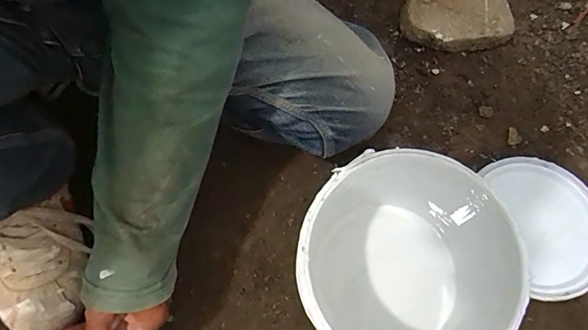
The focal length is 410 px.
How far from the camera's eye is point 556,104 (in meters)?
0.578

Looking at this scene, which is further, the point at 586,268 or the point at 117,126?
the point at 586,268

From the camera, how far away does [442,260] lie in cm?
48.0

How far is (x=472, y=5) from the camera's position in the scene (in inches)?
22.65

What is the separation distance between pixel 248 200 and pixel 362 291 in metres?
0.183

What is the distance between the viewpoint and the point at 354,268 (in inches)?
19.18

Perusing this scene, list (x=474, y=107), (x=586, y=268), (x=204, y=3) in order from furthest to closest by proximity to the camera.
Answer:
(x=474, y=107) > (x=586, y=268) > (x=204, y=3)

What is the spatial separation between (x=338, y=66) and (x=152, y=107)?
19.7cm

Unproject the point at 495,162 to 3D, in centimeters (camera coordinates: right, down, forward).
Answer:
(27.1, -0.3, 53.6)

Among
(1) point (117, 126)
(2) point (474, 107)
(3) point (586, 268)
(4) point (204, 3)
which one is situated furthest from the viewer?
(2) point (474, 107)

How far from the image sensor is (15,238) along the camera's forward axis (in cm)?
46.5

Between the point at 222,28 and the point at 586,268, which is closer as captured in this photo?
the point at 222,28

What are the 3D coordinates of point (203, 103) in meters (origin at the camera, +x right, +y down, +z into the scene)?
(-0.076, -0.053, 0.358)

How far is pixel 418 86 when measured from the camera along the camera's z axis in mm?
589

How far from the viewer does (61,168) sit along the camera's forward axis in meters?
0.466

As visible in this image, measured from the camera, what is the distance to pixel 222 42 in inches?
13.06

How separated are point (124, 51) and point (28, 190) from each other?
183 millimetres

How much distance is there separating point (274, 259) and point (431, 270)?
18.8 cm

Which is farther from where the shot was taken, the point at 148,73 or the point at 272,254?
the point at 272,254

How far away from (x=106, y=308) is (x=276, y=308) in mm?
196

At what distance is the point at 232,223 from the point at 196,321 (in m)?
0.118

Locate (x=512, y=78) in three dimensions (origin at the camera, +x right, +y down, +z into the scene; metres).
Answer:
(0.328, -0.129, 0.590)

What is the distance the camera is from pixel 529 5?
2.047ft
